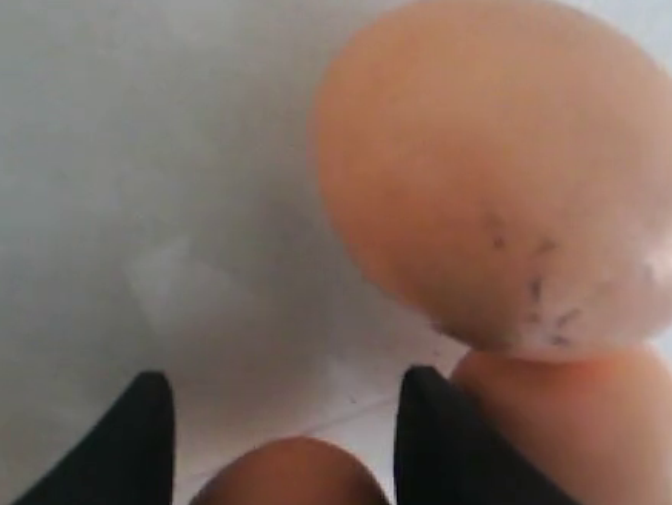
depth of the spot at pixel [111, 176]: 4.3 inches.
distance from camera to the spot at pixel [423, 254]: 3.6 inches.
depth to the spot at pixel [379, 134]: 3.6 inches.
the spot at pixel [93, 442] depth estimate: 3.6 inches.
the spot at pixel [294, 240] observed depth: 4.9 inches.
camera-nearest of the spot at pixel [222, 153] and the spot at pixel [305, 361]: The spot at pixel [222, 153].
